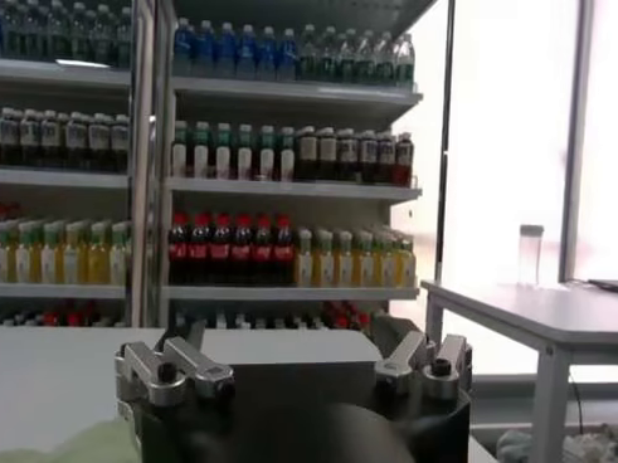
Between point <583, 141> and point <376, 191>, the one closer to the camera is point <376, 191>.
The z-distance from the camera to point <14, 89> is one hundred forty centimetres.
The camera's distance to point <207, 144> comes out to one hundred thirty-eight centimetres.
Along the camera's viewing axis, point <545, 38> is two hundred fifteen centimetres out.
Given point <480, 393> and point <56, 394>, the farther one from the lens is point <480, 393>.
The real-world distance between point <583, 141> and point <56, 394> is approximately two hundred fifty-four centimetres.
